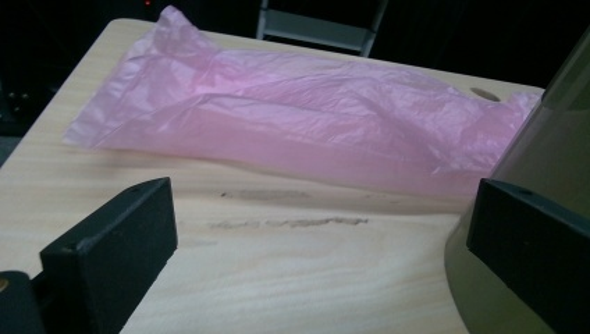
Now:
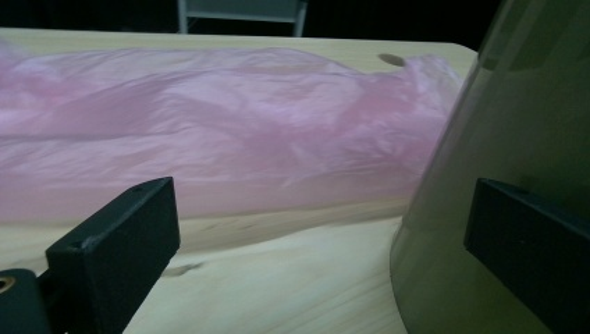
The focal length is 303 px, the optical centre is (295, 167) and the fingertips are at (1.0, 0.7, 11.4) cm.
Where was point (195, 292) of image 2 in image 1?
[368, 239]
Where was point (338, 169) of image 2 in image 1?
[470, 170]
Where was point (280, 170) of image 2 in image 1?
[430, 161]
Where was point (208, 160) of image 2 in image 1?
[385, 141]
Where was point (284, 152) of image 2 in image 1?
[427, 149]
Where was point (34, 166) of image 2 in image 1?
[280, 121]
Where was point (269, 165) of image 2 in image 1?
[422, 155]
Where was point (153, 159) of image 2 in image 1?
[350, 132]
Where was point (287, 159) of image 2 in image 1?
[430, 154]
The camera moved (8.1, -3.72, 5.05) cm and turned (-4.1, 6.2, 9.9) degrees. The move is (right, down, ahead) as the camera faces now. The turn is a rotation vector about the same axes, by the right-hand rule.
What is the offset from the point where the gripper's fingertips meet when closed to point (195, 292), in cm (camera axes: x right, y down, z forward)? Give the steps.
In image 1: (368, 239)
Lens distortion: small
With the camera's turn undone = (368, 239) rotated by (4.1, -6.2, -9.9) degrees = (342, 205)
Parallax in x = 342 - 195 = 147 px
Pixels from centre = 342 - 295 = 47 px
Depth = (focal length * move right - pixels from centre * move ahead) / parallax = (303 * 8.1 - 47 * 5.05) / 147 = (2454.3 - 237.35) / 147 = 2216.95 / 147 = 15.1 cm
Right of the camera = (x - centre x) * depth / focal length = (195 - 295) * 15.1 / 303 = -5.0 cm
Down from the camera = (y - centre y) * depth / focal length = (292 - 167) * 15.1 / 303 = 6.2 cm
From the fingertips = (right, down, depth) - fingertips = (-5.0, 6.2, 15.1) - (1.0, 0.7, 11.4) = (-6.0, 5.5, 3.7) cm
If I closed now, would that point be between the fingertips? no
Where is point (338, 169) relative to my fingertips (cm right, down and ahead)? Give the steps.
In image 1: (470, 170)
Lens distortion: small
With the camera's turn undone = (470, 170) rotated by (4.1, -6.2, -9.9) degrees = (426, 123)
Parallax in x = 426 - 338 = 88 px
Pixels from centre = 426 - 295 = 131 px
Depth = (focal length * move right - pixels from centre * move ahead) / parallax = (303 * 8.1 - 131 * 5.05) / 88 = (2454.3 - 661.55) / 88 = 1792.75 / 88 = 20.4 cm
Right of the camera = (x - centre x) * depth / focal length = (338 - 295) * 20.4 / 303 = 2.9 cm
Down from the camera = (y - centre y) * depth / focal length = (169 - 167) * 20.4 / 303 = 0.1 cm
From the fingertips = (right, down, depth) - fingertips = (2.9, 0.1, 20.4) - (1.0, 0.7, 11.4) = (1.9, -0.6, 9.0) cm
If I closed now, would that point be between the fingertips? no
